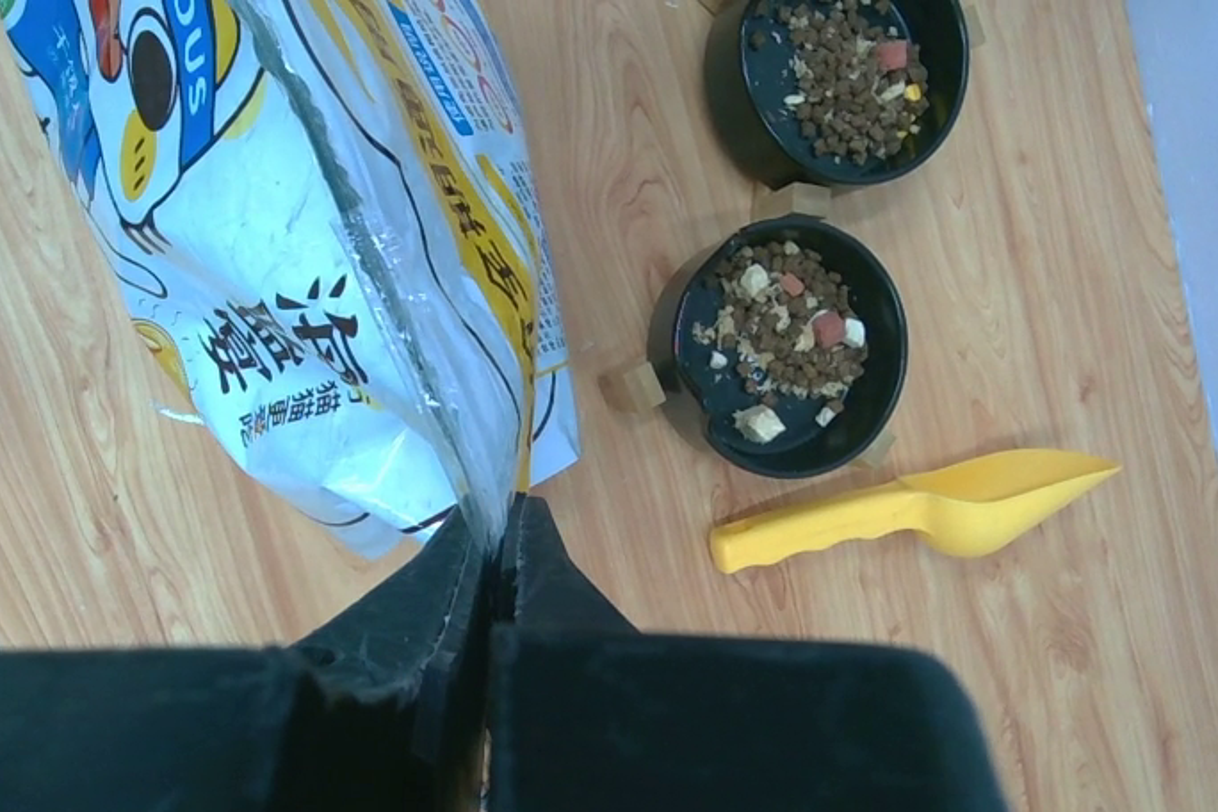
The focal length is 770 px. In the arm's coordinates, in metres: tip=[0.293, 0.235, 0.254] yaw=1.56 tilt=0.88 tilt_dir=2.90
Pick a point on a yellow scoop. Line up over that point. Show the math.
Yellow scoop: pixel (973, 503)
Going straight down, the gripper lands at: (389, 447)
Offset right in the picture ≈ 0.292 m
Offset up in the picture ≈ -0.030 m
Picture right, in the arm's axes = (cos(yaw), sin(yaw)) = (cos(1.56), sin(1.56)) = (0.011, 1.000)
Picture up, in the arm's axes = (-sin(yaw), cos(yaw)) = (-1.000, 0.011)
Move = offset right × picture right + offset up × picture up = 0.292 × (0.011, 1.000) + (-0.030) × (-1.000, 0.011) = (0.033, 0.292) m
Target = tip + move = (0.293, 0.235) + (0.033, 0.292) = (0.326, 0.527) m
Length of the move = √(0.033² + 0.292²) = 0.294 m
Lined up before the move (within 0.02 m)? 0.294 ≥ 0.02, so no
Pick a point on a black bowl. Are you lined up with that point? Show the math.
Black bowl: pixel (811, 449)
Going straight down, the gripper lands at: (389, 447)
Offset right in the picture ≈ 0.212 m
Offset up in the picture ≈ -0.003 m
Picture right, in the arm's axes = (cos(yaw), sin(yaw)) = (cos(1.56), sin(1.56)) = (0.011, 1.000)
Picture up, in the arm's axes = (-sin(yaw), cos(yaw)) = (-1.000, 0.011)
Move = offset right × picture right + offset up × picture up = 0.212 × (0.011, 1.000) + (-0.003) × (-1.000, 0.011) = (0.005, 0.212) m
Target = tip + move = (0.293, 0.235) + (0.005, 0.212) = (0.298, 0.447) m
Length of the move = √(0.005² + 0.212²) = 0.212 m
Lined up (within 0.02 m)? 0.212 ≥ 0.02, so no
